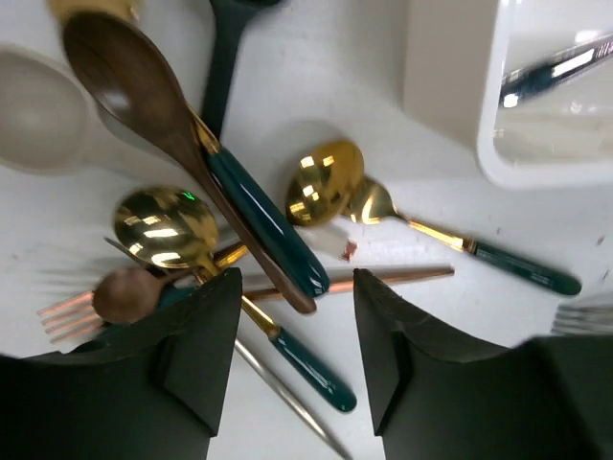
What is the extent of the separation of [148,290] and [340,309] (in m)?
0.105

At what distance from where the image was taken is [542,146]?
199 mm

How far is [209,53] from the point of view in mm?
167

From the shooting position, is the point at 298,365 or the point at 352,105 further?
the point at 298,365

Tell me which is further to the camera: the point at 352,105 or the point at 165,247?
the point at 352,105

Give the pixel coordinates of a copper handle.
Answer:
(388, 279)

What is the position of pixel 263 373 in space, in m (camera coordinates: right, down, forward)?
(-0.028, 0.084, 0.227)

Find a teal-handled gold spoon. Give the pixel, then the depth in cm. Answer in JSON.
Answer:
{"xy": [287, 350], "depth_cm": 21.4}

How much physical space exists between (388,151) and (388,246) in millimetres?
53

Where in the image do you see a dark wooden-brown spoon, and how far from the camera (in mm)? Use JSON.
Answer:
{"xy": [124, 77], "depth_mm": 138}

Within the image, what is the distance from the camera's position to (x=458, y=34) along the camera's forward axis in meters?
0.117

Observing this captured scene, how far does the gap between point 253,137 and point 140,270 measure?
89 mm

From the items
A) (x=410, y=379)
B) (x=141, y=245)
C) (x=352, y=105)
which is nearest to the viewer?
(x=410, y=379)

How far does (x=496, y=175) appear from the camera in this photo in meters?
0.105

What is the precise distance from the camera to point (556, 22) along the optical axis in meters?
0.176

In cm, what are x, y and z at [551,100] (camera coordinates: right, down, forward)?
(12.3, -6.9, 18.9)

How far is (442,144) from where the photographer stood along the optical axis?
19.5 centimetres

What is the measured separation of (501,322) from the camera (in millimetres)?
240

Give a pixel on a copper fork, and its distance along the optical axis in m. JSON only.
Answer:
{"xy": [67, 311], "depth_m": 0.200}

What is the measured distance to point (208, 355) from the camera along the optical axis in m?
0.107

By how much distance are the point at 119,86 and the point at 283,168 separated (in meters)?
0.079
